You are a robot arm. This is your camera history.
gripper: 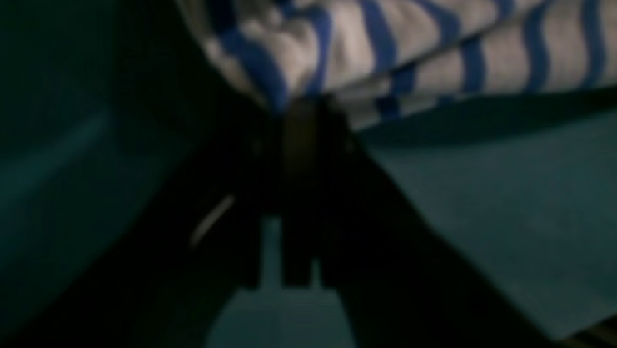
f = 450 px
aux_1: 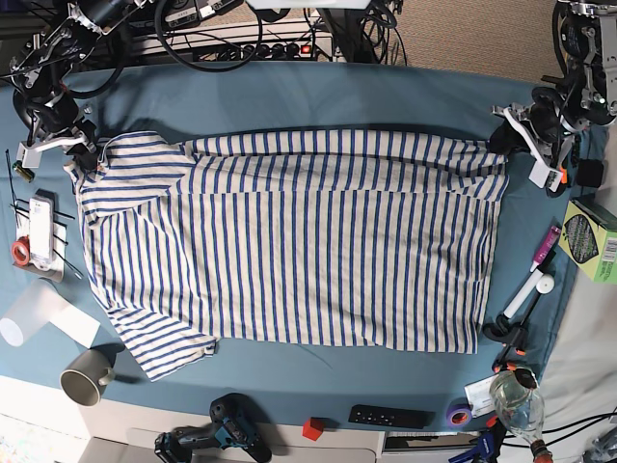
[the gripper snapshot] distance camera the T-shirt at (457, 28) The T-shirt at (457, 28) sits about 120 millimeters away.
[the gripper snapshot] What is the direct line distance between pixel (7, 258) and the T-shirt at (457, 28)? It comes to 123 millimeters.
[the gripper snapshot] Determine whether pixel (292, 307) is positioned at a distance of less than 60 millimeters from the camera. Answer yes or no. no
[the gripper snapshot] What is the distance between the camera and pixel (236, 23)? Close to 100 millimeters.
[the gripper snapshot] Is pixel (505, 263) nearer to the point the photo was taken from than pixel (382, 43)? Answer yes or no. no
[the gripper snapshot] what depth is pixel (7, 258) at Maybe 98 millimeters.
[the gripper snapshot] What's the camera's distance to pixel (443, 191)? 140 millimeters or so.
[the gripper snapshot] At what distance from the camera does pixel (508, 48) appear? It's 129 millimeters away.
